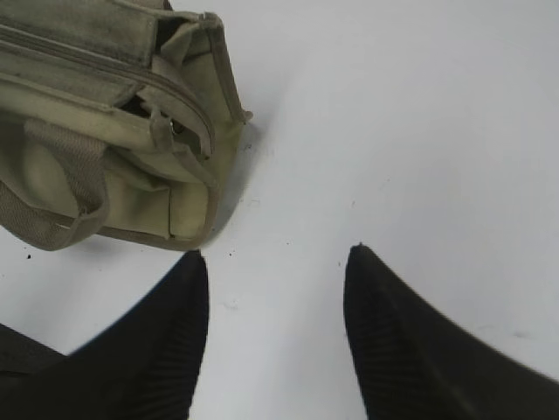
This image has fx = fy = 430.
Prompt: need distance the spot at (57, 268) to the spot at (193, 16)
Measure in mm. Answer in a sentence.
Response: A string stretched from the spot at (57, 268) to the spot at (193, 16) would measure 264 mm.

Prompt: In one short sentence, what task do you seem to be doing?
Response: I seem to be reaching toward a fabric bag, perhaps to handle it, though the exact task isn't clear.

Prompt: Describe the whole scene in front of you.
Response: An olive-green fabric item with a strap or handle loop lies on a pale, mostly bare surface, at the upper left. Two dark gripper fingers reach in from the bottom of the view, and another dark shape shows at the lower left corner.

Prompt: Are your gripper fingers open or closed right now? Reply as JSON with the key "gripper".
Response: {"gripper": "open"}

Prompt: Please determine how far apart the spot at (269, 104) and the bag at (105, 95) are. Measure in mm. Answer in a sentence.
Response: The segment joining the spot at (269, 104) and the bag at (105, 95) has a length of 230 mm.

